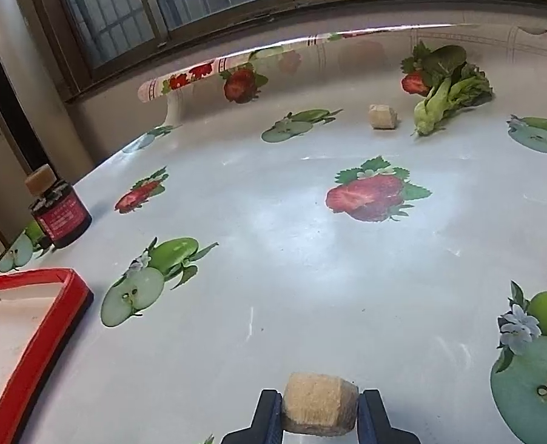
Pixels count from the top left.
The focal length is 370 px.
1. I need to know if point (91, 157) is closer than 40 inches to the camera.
no
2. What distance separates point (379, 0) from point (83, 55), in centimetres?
163.3
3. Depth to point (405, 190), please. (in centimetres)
25.6
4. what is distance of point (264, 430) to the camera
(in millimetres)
88
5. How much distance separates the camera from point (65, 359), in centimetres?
22.6
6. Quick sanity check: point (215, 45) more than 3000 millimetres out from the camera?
no
